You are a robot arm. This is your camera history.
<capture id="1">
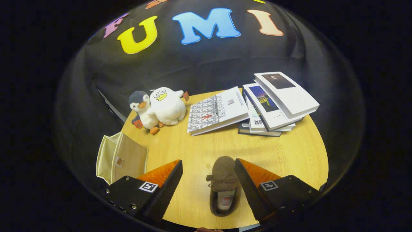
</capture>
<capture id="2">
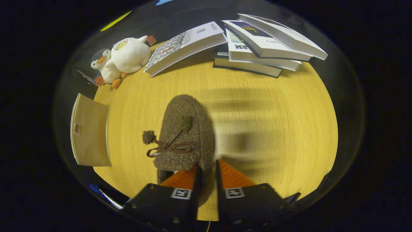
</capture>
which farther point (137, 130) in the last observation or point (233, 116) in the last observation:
Point (137, 130) in the last observation
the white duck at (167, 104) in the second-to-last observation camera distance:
42.2 cm
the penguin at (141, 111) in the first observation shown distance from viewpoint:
40.5 cm
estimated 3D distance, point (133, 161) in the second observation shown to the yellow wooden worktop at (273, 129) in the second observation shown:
36.2 cm
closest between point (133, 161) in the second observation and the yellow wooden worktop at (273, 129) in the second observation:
The yellow wooden worktop at (273, 129) in the second observation
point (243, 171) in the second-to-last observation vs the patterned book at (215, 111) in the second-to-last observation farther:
The patterned book at (215, 111) in the second-to-last observation
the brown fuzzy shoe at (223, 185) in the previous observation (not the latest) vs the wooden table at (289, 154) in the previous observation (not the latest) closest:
The brown fuzzy shoe
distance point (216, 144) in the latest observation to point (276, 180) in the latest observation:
16.8 cm
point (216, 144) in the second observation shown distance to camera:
19.6 cm
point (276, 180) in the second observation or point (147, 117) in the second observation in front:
Point (276, 180) in the second observation
